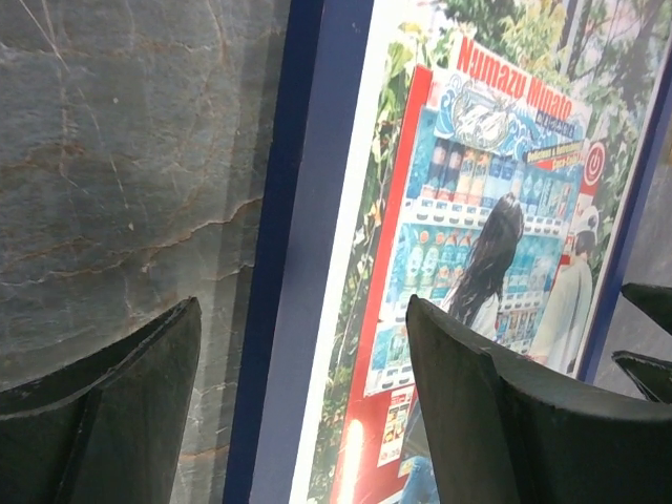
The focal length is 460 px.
**Question:** Find the depth of the spot at column 187, row 294. Report lengths in mm.
**Answer:** 156mm

**Question:** Depth of the spot at column 234, row 270 minus depth of the spot at column 424, row 349, in mm?
**Answer:** 35mm

**Question:** Which object, the spot at column 98, row 303 or the spot at column 505, row 56, has more distance to the camera?
**Answer:** the spot at column 505, row 56

**Question:** What's the 3D distance the spot at column 234, row 270 to the spot at column 424, row 349, in mm?
**Answer:** 75mm

**Question:** Estimate the distance from the camera to the spot at column 447, row 36. Report lengths in mm.
**Answer:** 194mm

**Question:** How far does the spot at column 187, row 294 sit from the spot at column 447, row 36, in mm?
**Answer:** 150mm

